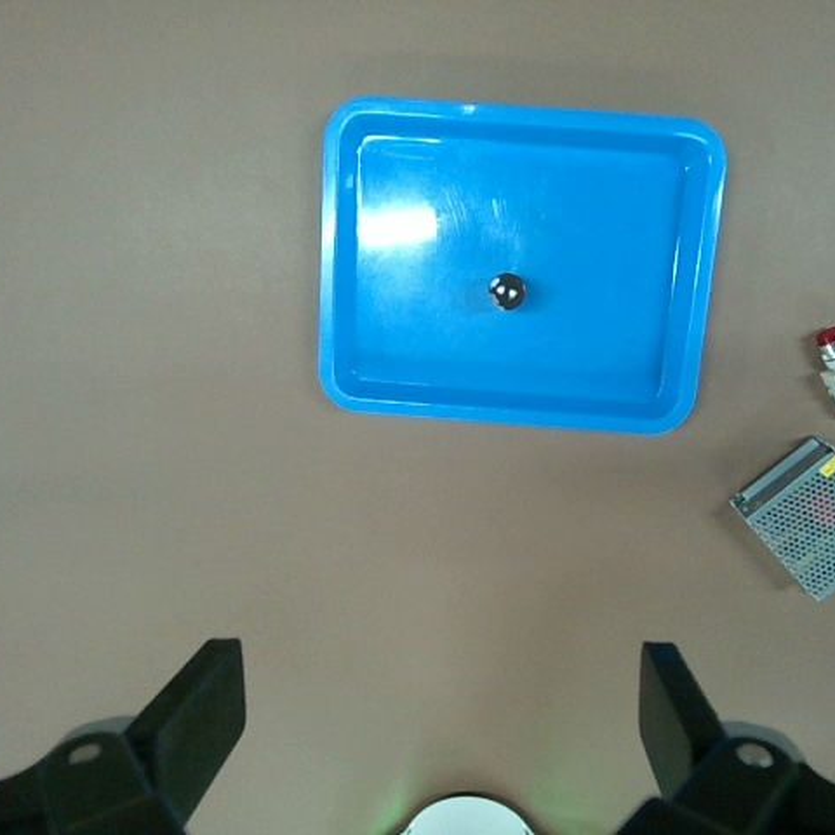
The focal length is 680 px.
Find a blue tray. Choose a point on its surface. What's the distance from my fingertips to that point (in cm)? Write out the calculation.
Where the fingertips would meet: pixel (441, 679), depth ≈ 16.4 cm
Blue tray: pixel (580, 213), depth ≈ 58.8 cm
Forward = object depth - fingertip depth = 58.8 - 16.4 = 42.4 cm
Right of the fingertips ≈ 9.4 cm
Down from the fingertips ≈ -24.7 cm
Straight-line distance = √(forward² + right² + down²) = √(42.4² + 9.4² + (-24.7)²) = 50.0 cm
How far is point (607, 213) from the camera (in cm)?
58.7
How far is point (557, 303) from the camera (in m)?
0.60
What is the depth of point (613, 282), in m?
0.60
